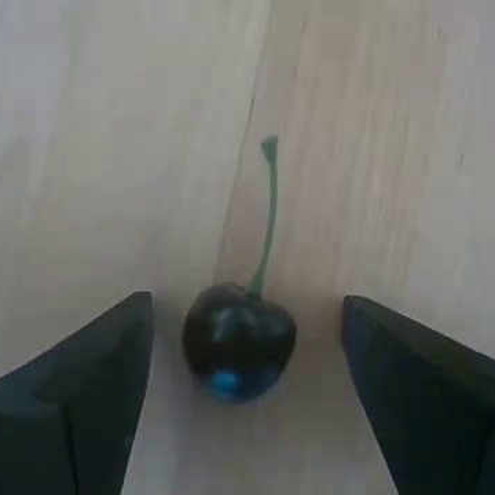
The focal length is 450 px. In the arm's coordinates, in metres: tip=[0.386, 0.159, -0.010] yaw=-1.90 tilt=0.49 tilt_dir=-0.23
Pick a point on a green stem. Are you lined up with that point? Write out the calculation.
Green stem: pixel (271, 206)
Spot straight below the gripper: (253, 319)
Error right in the image ≈ 0.004 m
Error up in the image ≈ 0.028 m
Image right, in the arm's axes = (cos(yaw), sin(yaw)) = (cos(-1.90), sin(-1.90)) = (-0.323, -0.946)
Image up, in the arm's axes = (-sin(yaw), cos(yaw)) = (0.946, -0.323)
Move = error right × image right + error up × image up = 0.004 × (-0.323, -0.946) + 0.028 × (0.946, -0.323) = (0.025, -0.013) m
Goal = tip + move = (0.386, 0.159) + (0.025, -0.013) = (0.411, 0.146) m
Length of the move = √(0.025² + (-0.013)²) = 0.028 m
Lined up (within 0.02 m)? 0.028 ≥ 0.02, so no
